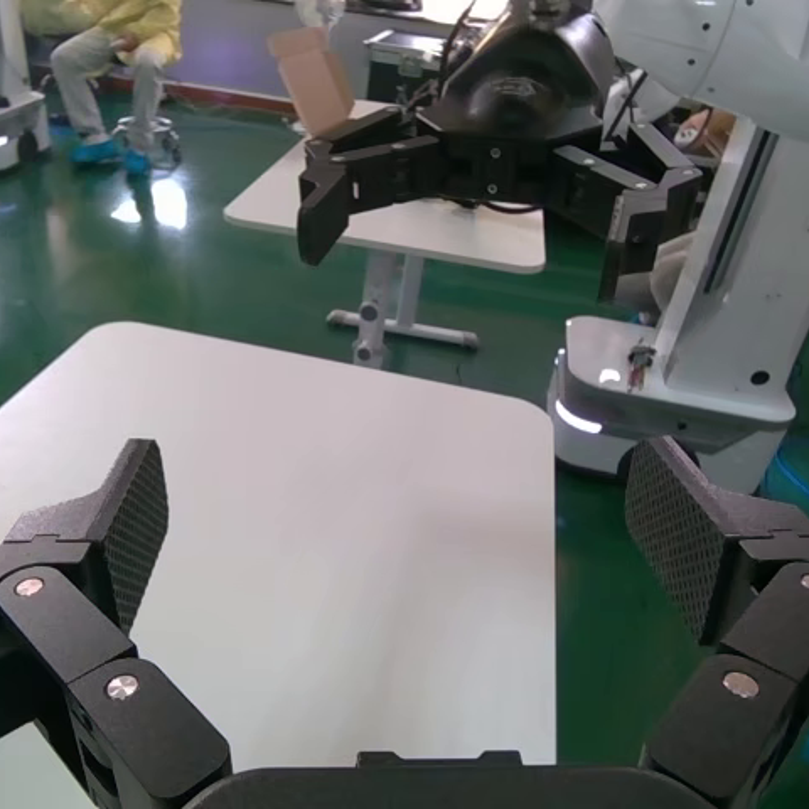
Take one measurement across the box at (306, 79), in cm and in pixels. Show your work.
True size ≈ 14.3 cm
Edges: (286, 89), (340, 65)
Size in the image = √((340 - 286)² + (89 - 65)²) = 59 px
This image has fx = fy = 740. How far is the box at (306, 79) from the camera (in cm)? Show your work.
Depth = focal length × true size / size in the image = 740 × 14.3 / 59 = 179.4 cm
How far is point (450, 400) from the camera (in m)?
0.889
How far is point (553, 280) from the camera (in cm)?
309.0
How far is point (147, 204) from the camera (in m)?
3.401
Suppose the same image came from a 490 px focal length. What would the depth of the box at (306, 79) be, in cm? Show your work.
Depth = focal length × true size / size in the image = 490 × 14.3 / 59 = 118.8 cm
